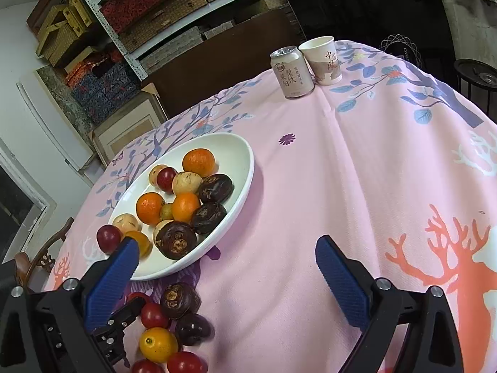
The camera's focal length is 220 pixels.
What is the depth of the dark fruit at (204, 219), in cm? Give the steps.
Real size ≈ 3.9 cm
Opposite edges: (194, 230), (220, 204)
Size in pixels = √((220 - 194)² + (230 - 204)²) = 37 px
Distance from the camera = focal length · real size / size in pixels = 220 · 3.9 / 37 = 23.2 cm
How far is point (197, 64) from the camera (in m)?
1.06
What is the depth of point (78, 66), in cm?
116.0
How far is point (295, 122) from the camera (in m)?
0.33
